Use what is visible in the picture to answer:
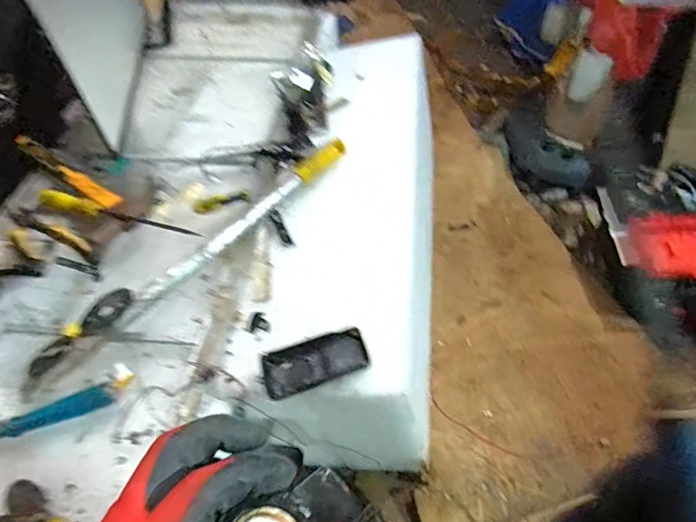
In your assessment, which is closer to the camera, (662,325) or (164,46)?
(662,325)

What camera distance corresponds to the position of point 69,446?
485 mm

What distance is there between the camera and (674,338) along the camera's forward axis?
0.827 metres

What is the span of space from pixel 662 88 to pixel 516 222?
388 mm

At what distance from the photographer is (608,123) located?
1035 mm

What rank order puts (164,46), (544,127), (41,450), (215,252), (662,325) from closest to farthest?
1. (41,450)
2. (215,252)
3. (662,325)
4. (164,46)
5. (544,127)

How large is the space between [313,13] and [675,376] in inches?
42.59

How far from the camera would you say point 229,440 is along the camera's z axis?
253 millimetres

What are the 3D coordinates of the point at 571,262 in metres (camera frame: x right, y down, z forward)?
(0.485, 0.004, 0.996)

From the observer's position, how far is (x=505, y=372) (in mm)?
818

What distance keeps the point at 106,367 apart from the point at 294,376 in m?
0.218

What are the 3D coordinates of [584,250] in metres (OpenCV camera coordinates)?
(0.527, -0.023, 1.018)

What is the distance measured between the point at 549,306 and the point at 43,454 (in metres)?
0.847

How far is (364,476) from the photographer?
706 mm

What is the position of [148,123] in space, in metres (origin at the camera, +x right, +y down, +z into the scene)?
(-0.361, -0.249, 0.845)

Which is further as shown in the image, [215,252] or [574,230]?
[574,230]

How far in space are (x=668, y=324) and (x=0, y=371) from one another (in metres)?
1.028

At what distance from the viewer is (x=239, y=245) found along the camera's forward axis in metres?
0.655

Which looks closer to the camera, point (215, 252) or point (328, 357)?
point (328, 357)

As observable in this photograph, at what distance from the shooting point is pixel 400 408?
0.515 meters

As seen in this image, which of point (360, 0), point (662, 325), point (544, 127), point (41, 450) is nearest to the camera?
point (41, 450)

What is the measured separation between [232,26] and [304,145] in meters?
0.510

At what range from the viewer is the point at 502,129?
1276 millimetres
